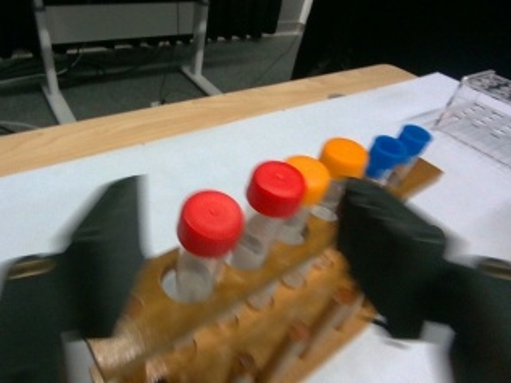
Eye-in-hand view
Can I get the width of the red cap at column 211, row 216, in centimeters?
about 2.1 cm

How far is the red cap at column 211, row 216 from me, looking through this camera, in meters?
about 0.116 m

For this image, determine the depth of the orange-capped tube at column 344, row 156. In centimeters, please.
about 15.8 cm

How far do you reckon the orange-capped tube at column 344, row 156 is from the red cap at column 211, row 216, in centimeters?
about 7.8 cm

